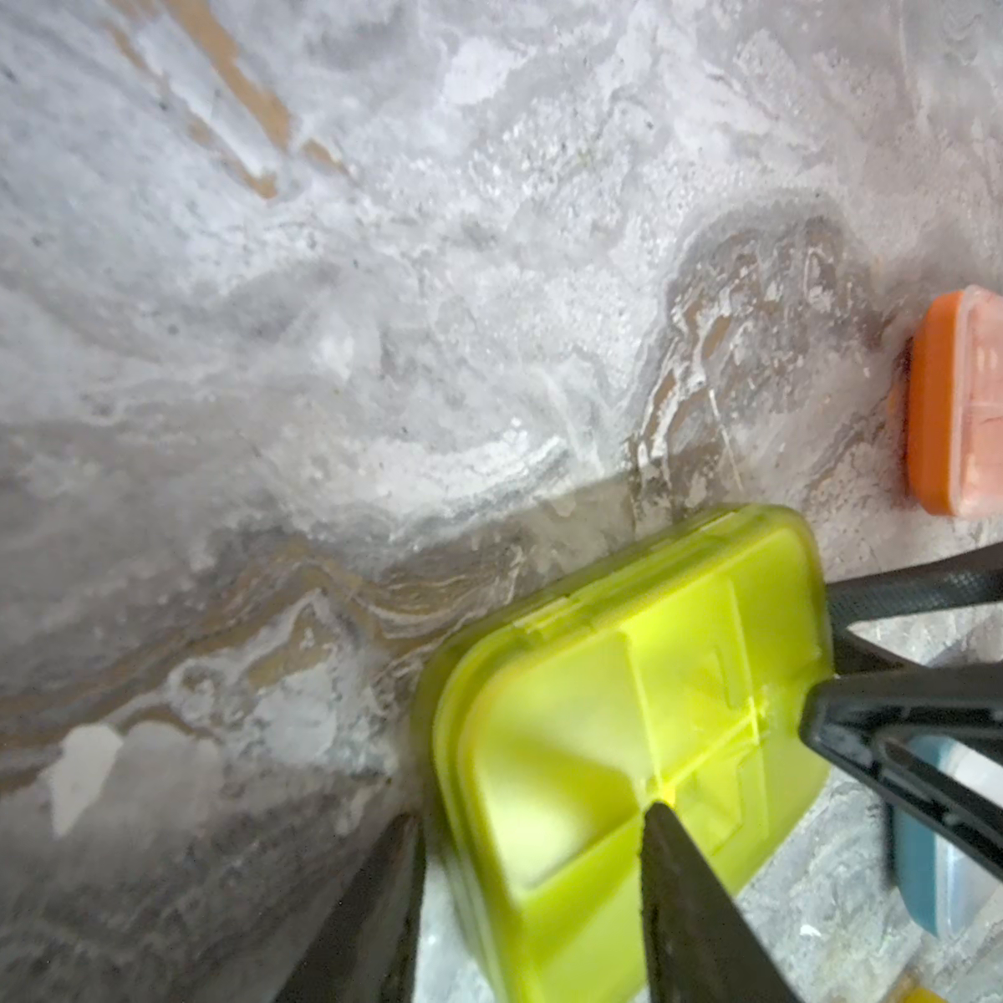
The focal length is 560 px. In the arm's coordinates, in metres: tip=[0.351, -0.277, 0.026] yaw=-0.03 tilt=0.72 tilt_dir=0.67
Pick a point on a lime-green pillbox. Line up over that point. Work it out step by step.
Lime-green pillbox: at (609, 694)
Spot straight below the gripper: (529, 831)
Error right in the picture ≈ 0.010 m
Error up in the picture ≈ 0.022 m
Picture right, in the arm's axes = (cos(yaw), sin(yaw)) = (cos(-0.03), sin(-0.03)) = (1.000, -0.030)
Picture up, in the arm's axes = (-sin(yaw), cos(yaw)) = (0.030, 1.000)
Move = error right · picture right + error up · picture up = 0.010 · (1.000, -0.030) + 0.022 · (0.030, 1.000) = (0.011, 0.022) m
Target = tip + move = (0.351, -0.277) + (0.011, 0.022) = (0.362, -0.255) m
Distance to move = √(0.011² + 0.022²) = 0.025 m
Already lined up (within 0.02 m)? 0.025 ≥ 0.02, so no
